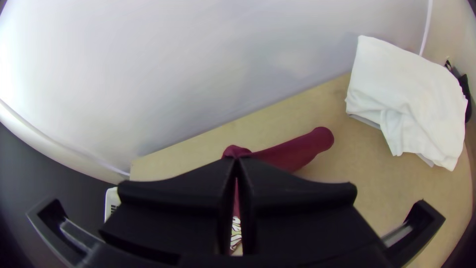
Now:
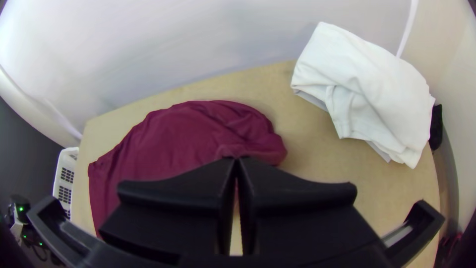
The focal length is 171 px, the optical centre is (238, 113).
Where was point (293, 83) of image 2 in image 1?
[348, 109]
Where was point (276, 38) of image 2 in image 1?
[317, 54]
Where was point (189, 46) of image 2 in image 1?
[231, 78]
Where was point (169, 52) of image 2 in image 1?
[211, 86]
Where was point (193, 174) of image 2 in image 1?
on the gripper
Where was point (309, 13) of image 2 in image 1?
[344, 23]
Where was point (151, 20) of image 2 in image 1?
[185, 58]
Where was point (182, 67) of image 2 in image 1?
[226, 98]
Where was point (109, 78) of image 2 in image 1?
[148, 118]
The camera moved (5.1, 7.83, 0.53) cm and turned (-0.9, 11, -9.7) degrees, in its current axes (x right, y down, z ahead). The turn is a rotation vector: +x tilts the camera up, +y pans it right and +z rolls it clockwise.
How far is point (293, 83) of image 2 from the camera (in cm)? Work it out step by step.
Same point in image 1: (348, 109)
Lens distortion: too large to triangulate
Estimated depth: about 31.6 cm
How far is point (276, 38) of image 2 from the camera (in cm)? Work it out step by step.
Same point in image 1: (317, 54)
Lens distortion: too large to triangulate
Estimated depth: about 45.3 cm
